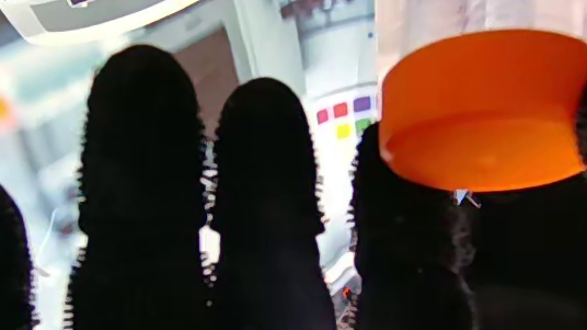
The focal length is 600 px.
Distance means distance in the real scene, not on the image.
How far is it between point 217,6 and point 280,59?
9.00 inches

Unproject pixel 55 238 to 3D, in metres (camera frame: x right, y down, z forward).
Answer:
(-0.282, 0.087, 0.686)

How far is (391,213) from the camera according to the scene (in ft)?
0.40

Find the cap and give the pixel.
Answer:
[482, 109]

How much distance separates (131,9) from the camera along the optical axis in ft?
2.63

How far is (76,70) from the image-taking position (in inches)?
28.17

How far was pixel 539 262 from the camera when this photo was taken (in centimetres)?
340.4

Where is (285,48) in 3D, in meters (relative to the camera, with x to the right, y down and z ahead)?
(-0.019, -0.224, 1.203)

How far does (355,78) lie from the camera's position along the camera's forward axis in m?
1.38

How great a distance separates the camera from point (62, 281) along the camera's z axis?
0.69m

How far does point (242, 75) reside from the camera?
1.06 metres

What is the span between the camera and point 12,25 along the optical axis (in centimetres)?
64.2
